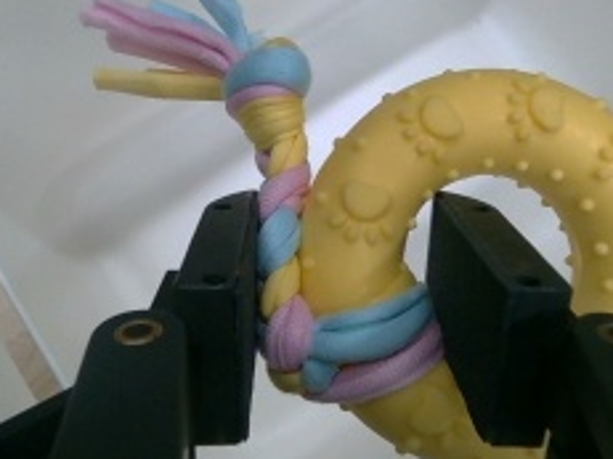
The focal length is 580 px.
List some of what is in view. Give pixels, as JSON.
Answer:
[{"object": "yellow rubber ring toy", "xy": [526, 168]}]

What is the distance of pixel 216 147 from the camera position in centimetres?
27.5

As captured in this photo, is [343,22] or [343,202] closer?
[343,202]

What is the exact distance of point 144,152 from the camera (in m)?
0.269

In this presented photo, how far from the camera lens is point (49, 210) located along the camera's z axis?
25.3cm

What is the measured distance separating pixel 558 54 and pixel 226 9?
227mm

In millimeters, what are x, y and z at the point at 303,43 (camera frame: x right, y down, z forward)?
(-1, -93, 284)

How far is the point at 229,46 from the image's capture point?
0.340 ft

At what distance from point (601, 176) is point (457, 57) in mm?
219

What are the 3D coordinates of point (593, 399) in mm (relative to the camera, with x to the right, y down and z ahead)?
(32, 19, 65)

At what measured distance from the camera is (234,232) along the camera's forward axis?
87 mm

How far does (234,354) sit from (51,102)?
0.588 ft

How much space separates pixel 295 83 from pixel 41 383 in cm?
21.1

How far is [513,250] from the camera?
0.082 m

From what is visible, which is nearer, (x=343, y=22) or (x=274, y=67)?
(x=274, y=67)

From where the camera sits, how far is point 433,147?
3.55 inches

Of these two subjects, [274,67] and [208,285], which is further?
[274,67]

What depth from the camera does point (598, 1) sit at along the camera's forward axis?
0.245 m
